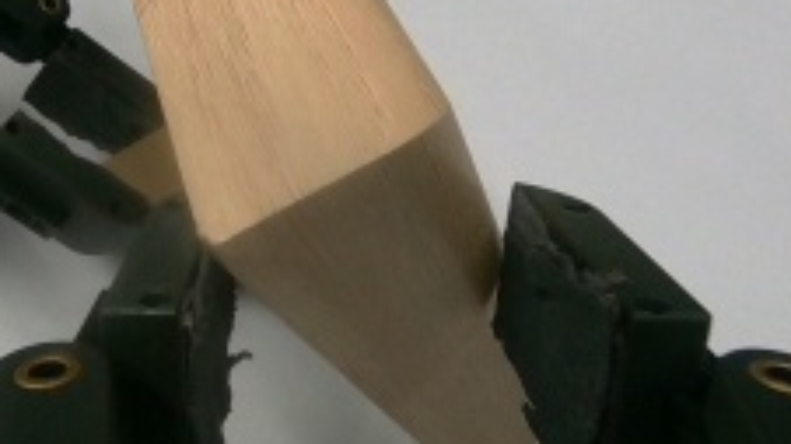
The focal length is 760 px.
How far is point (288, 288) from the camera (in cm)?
8.0
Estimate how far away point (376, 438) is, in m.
0.18
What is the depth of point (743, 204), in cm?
21.9
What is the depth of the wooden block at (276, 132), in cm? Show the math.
Actual size ≈ 2.9 cm
Opposite edges: (181, 168), (430, 74)
Size in pixels = √((430 - 181)² + (168 - 74)²) = 266 px
Depth = focal length × actual size / size in pixels = 760 × 2.9 / 266 = 8.3 cm
